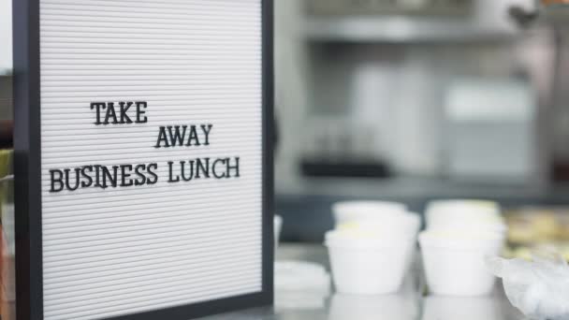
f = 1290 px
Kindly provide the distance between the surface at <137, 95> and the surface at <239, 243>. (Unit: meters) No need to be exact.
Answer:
0.2 meters.
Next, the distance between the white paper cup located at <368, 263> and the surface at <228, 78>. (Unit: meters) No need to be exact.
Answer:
0.3 meters.
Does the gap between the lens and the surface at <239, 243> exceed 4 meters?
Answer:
No.
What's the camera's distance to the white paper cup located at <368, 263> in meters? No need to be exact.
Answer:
1.6 meters.
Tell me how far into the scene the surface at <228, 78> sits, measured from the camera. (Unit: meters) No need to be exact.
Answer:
1.5 meters.
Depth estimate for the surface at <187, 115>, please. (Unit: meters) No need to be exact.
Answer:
1.5 meters.
